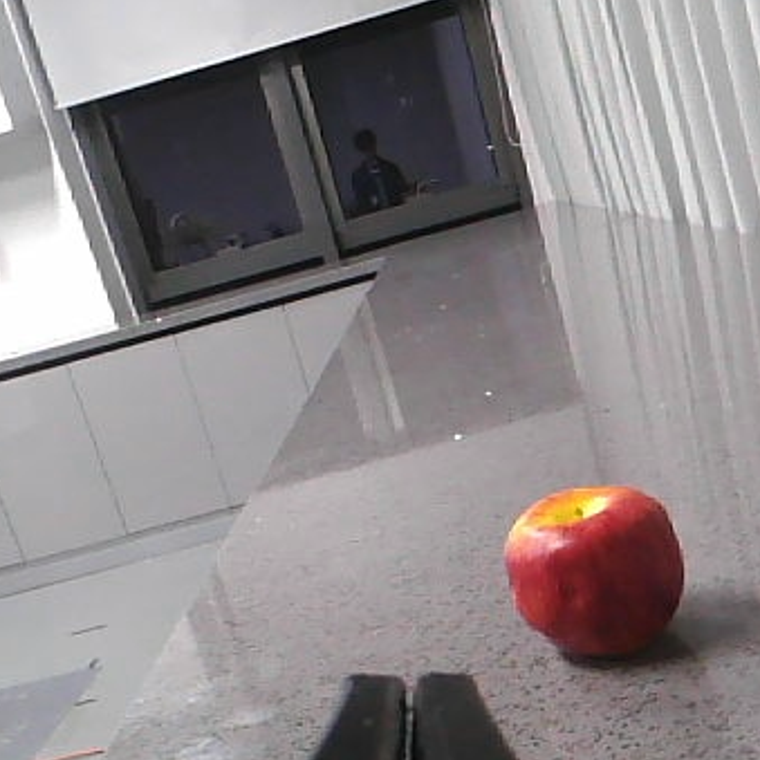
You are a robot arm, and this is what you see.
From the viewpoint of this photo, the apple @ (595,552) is 42.9 centimeters away.
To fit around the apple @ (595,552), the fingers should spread 6.9 centimeters.
